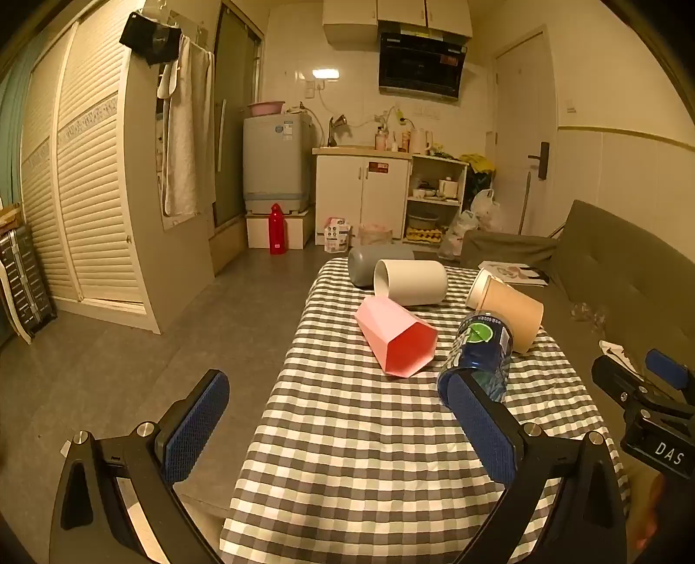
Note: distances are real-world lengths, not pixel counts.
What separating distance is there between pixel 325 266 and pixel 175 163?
3.349 ft

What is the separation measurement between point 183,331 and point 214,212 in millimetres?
854

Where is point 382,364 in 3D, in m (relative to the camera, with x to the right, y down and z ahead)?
(0.045, 0.067, 0.256)

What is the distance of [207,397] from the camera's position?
0.09m

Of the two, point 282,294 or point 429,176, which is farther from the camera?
point 429,176

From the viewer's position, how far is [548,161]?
1090 mm

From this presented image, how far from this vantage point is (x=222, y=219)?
166.5cm

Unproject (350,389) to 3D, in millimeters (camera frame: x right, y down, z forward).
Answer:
(12, 91, 252)

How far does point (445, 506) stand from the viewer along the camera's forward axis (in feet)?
0.46

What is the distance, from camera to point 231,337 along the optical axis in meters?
1.08

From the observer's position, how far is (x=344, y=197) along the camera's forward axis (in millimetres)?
1932

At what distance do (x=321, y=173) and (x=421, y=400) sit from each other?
192.6cm

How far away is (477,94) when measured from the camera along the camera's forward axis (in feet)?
5.43

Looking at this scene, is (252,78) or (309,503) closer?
(309,503)

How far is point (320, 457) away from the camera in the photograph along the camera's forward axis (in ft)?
0.61

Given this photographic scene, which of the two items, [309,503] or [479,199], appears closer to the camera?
[309,503]

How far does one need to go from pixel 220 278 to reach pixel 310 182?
1050 mm
